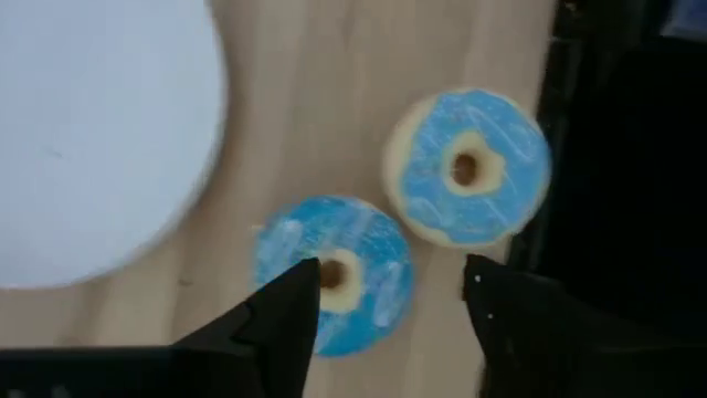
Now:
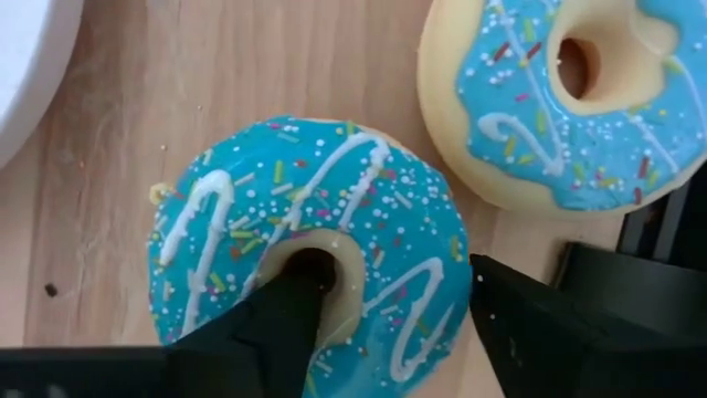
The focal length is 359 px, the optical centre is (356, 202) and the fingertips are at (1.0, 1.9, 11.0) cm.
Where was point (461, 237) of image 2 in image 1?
[406, 251]
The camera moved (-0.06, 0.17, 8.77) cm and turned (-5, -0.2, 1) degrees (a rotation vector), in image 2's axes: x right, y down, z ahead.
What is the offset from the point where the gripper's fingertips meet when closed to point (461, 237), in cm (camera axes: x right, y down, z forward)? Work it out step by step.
In image 1: (406, 251)
Lens distortion: small
Corrected for the turn = (406, 251) rotated by (5, 0.2, -1) degrees = (407, 219)
Shift in x = 407 - 461 = -54 px
Pixels from centre = 407 - 356 = 51 px
Depth = (focal length × move right - pixels from centre × move ahead) / shift = (359 × (-0.06) - 51 × 8.77) / (-54) = (-21.54 - 447.27) / (-54) = -468.81 / (-54) = 8.7 cm
Right of the camera = (x - centre x) × depth / focal length = (461 - 356) × 8.7 / 359 = 2.5 cm
Down from the camera = (y - centre y) × depth / focal length = (237 - 202) × 8.7 / 359 = 0.8 cm
From the fingertips = (right, down, depth) - fingertips = (2.5, 0.8, 8.7) - (1.0, 1.9, 11.0) = (1.5, -1.1, -2.3) cm
Between the fingers? maybe
